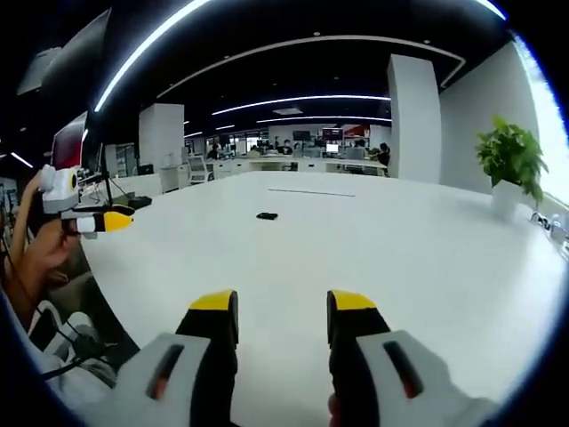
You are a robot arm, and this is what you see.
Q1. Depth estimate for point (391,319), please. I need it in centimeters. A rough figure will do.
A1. 13 centimeters

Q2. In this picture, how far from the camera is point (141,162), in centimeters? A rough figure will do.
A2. 389 centimeters

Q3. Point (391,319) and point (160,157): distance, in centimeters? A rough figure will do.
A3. 496 centimeters

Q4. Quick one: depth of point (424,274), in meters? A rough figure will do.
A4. 0.19 meters

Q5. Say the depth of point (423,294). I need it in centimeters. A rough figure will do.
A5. 15 centimeters

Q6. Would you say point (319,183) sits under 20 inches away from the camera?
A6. no

